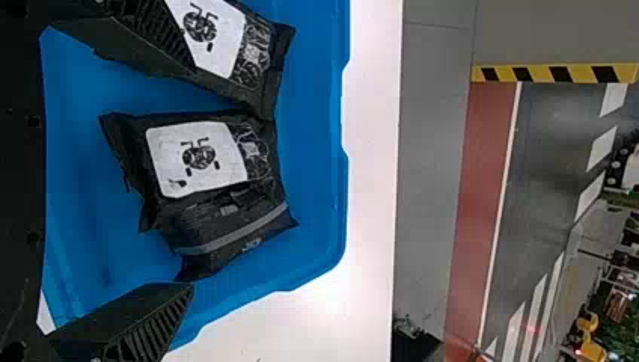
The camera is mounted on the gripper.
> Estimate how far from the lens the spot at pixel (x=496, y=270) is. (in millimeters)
It's 3385 mm away.
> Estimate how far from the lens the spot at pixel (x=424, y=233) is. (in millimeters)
It's 2174 mm away.
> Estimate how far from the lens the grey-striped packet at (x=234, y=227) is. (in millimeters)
It's 289 mm away.
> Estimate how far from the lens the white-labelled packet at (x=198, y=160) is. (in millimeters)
It's 246 mm away.
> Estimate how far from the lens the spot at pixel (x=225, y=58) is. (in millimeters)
It's 252 mm away.
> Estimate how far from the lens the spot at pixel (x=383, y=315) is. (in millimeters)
It's 580 mm away.
